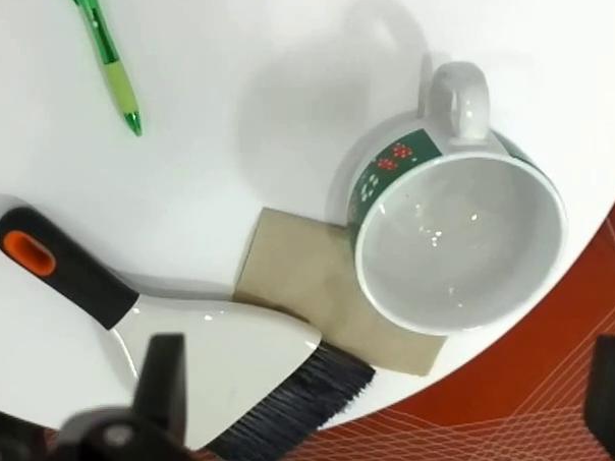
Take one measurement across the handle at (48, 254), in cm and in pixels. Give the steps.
Physical size ~ 10.0 cm
Edges: (2, 217), (124, 315)
Size in the image = sqrt((124 - 2)**2 + (315 - 217)**2) = 156 px
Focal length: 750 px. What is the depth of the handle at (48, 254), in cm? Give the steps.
Distance from the camera = focal length * physical size / size in the image = 750 * 10.0 / 156 = 48.1 cm
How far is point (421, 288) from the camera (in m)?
0.469
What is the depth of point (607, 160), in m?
0.486
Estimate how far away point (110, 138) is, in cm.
46.8
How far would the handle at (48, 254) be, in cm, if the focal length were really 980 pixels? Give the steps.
Distance from the camera = focal length * physical size / size in the image = 980 * 10.0 / 156 = 62.8 cm
